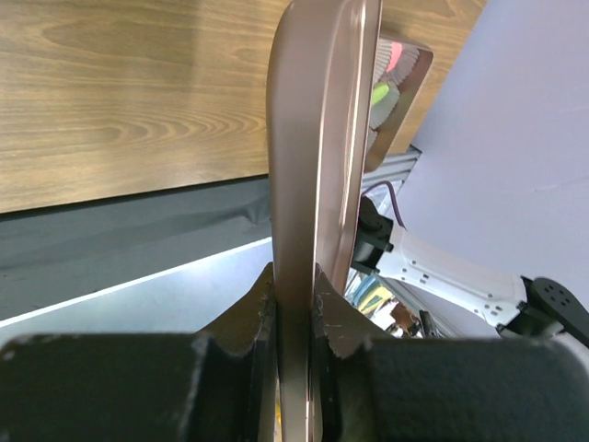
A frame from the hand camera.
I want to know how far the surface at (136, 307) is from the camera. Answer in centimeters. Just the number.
47.2
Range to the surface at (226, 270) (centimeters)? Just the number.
55.8
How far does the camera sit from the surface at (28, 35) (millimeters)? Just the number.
229
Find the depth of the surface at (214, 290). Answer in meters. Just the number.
0.573
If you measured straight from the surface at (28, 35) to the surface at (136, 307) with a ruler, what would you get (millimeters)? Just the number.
337
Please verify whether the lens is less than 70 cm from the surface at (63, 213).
Yes
